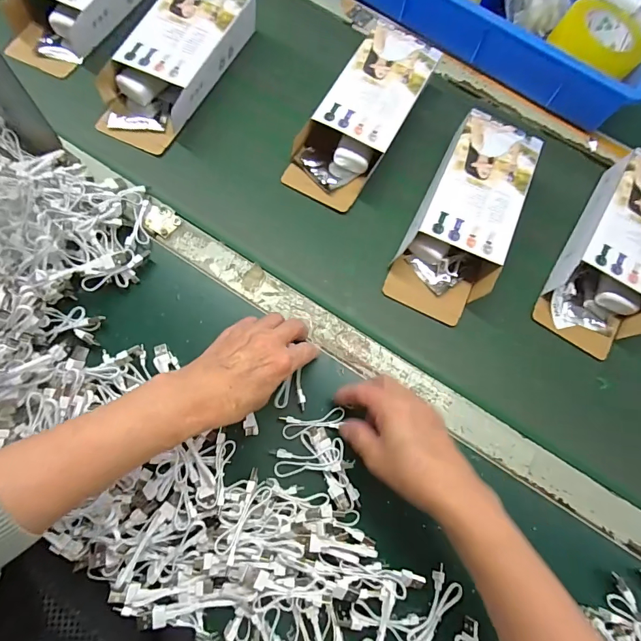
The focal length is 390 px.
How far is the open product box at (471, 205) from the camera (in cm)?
46.0
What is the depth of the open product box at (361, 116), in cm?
49.9
